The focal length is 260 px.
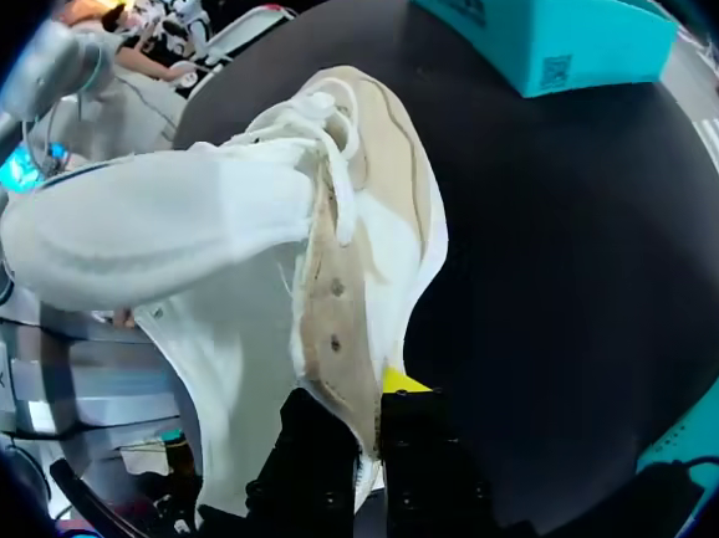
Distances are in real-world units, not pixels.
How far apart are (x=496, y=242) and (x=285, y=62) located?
0.48 m

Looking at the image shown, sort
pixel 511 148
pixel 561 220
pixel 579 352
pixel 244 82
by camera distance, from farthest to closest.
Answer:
1. pixel 244 82
2. pixel 511 148
3. pixel 561 220
4. pixel 579 352

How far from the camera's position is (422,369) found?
0.21 meters

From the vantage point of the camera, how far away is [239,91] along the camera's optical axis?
0.41 meters

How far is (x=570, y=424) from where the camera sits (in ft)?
0.46

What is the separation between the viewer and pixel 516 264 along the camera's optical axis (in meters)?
0.19

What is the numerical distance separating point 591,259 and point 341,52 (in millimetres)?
438

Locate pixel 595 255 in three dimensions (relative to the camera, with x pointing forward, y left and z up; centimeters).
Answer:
(15.8, -20.3, 1.2)

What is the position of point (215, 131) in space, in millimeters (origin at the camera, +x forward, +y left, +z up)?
(412, 289, 273)

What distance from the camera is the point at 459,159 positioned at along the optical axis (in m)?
0.22

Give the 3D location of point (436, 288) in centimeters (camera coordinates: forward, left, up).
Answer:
(21.2, -6.4, -1.7)

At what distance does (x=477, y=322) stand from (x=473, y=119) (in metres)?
0.20

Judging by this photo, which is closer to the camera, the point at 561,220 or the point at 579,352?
the point at 579,352

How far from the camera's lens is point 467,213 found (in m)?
0.21

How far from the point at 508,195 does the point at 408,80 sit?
0.625 ft

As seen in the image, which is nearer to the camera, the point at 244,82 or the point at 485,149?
the point at 485,149

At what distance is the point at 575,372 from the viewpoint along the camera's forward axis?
0.15 m

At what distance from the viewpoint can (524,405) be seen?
0.541ft

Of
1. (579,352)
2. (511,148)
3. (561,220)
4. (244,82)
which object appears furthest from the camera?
(244,82)

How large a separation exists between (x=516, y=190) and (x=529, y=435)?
218mm

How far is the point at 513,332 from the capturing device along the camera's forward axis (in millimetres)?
181

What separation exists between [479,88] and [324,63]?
252 mm

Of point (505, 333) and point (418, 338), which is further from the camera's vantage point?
point (418, 338)
